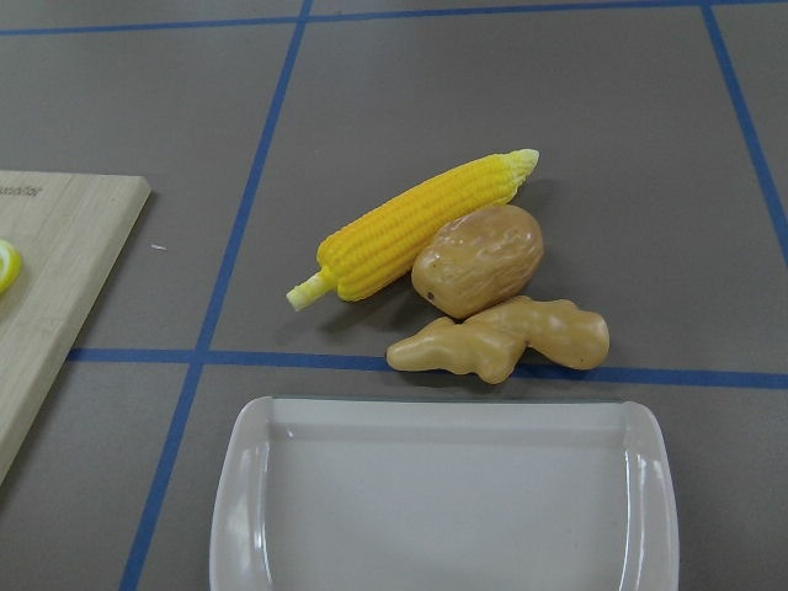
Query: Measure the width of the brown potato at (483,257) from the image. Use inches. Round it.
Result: 2 in
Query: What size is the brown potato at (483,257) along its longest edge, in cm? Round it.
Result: 9 cm
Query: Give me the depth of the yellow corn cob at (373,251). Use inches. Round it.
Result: 14 in
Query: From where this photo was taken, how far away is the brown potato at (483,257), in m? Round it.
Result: 0.35 m
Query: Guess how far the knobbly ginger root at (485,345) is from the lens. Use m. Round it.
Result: 0.34 m
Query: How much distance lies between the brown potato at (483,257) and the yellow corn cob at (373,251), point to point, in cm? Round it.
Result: 7 cm
